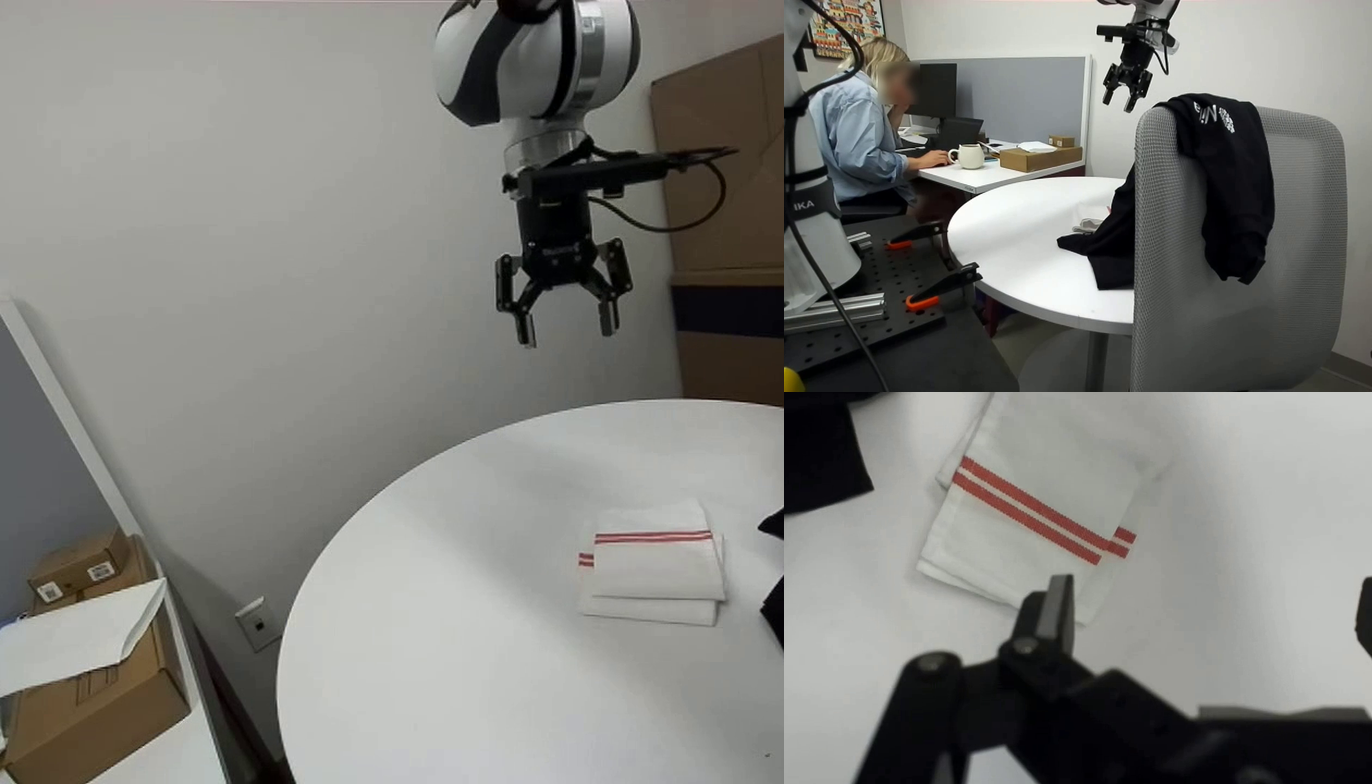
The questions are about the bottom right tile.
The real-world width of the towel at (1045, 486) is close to 7 in.
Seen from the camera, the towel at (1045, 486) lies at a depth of 18 in.
